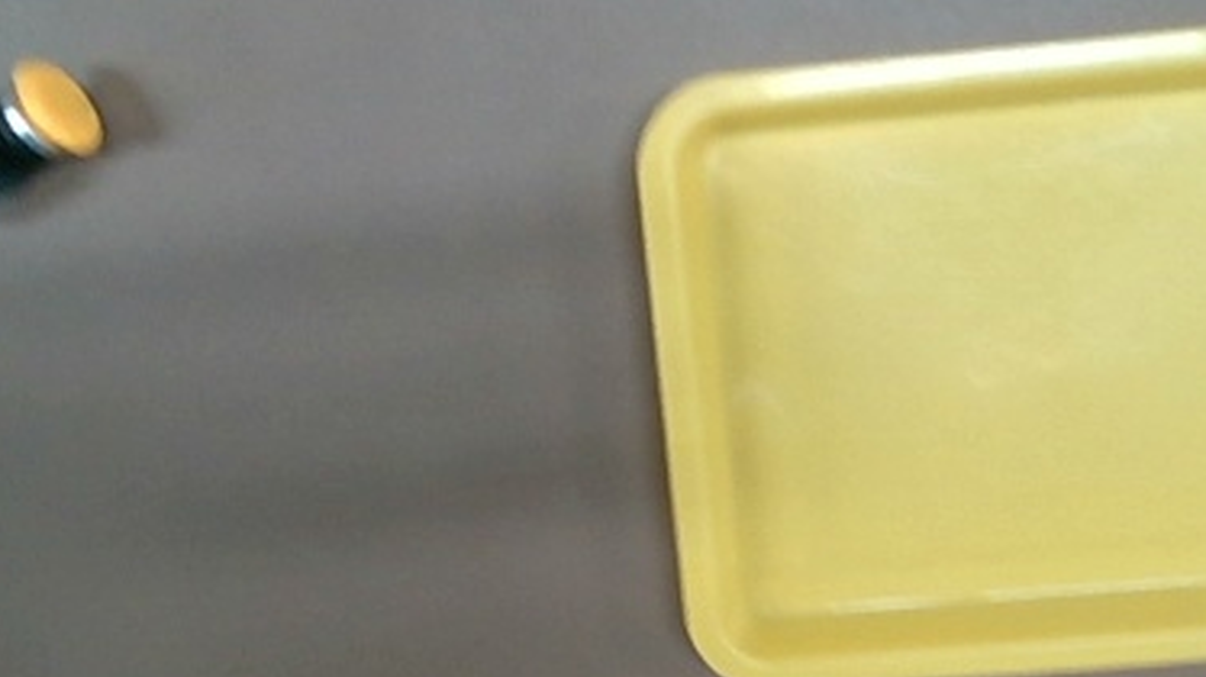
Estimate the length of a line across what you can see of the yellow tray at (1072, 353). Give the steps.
True size ≈ 26.5 cm
Opposite edges: (1060, 43), (1117, 666)
Size in the image = √((1117 - 1060)² + (666 - 43)²) = 626 px
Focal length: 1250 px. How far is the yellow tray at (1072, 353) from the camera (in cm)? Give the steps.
Depth = focal length × true size / size in the image = 1250 × 26.5 / 626 = 52.9 cm
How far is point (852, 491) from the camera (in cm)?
55.3
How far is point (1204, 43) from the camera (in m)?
0.483
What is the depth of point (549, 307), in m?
0.538
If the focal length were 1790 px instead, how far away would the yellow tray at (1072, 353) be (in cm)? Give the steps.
Depth = focal length × true size / size in the image = 1790 × 26.5 / 626 = 75.8 cm
